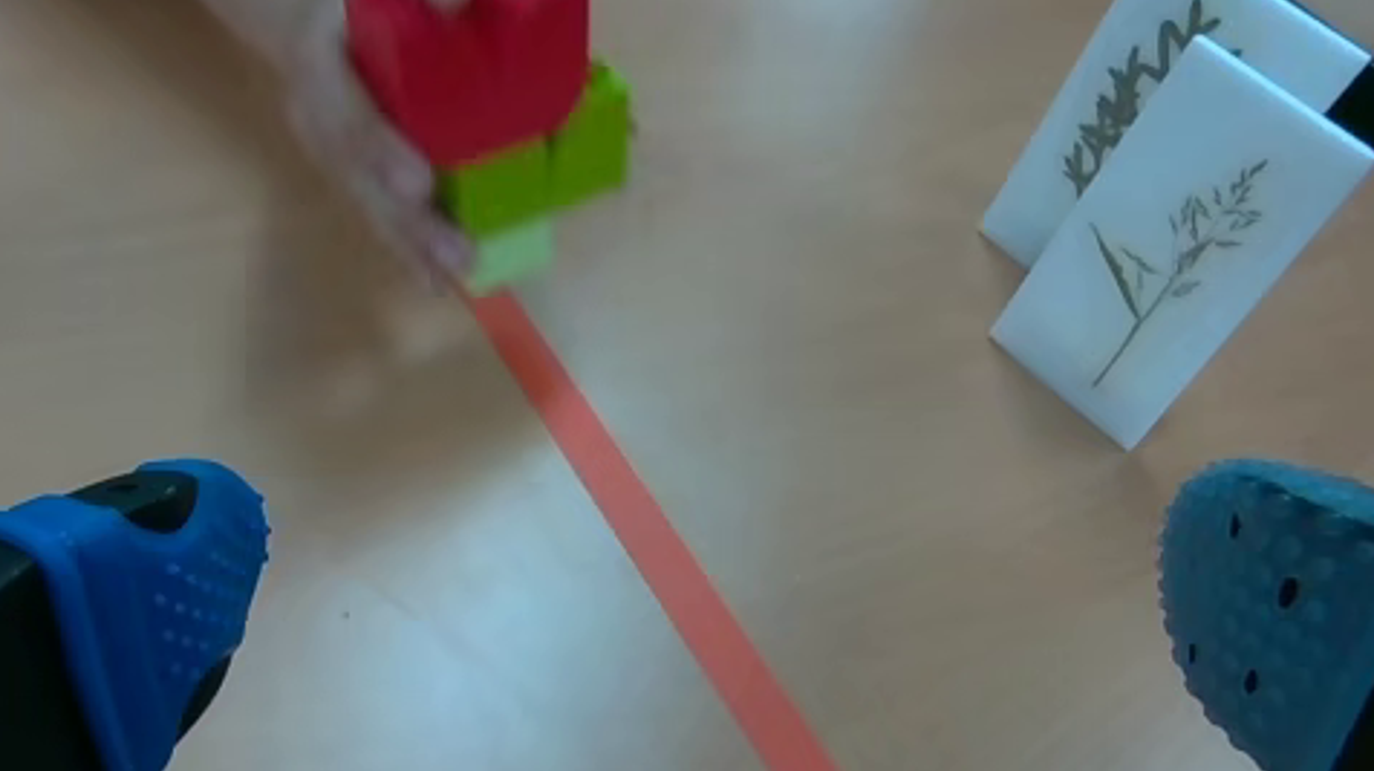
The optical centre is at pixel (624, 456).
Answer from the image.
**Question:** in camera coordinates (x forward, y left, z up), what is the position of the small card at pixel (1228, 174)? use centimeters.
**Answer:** (39.1, -20.9, 9.9)

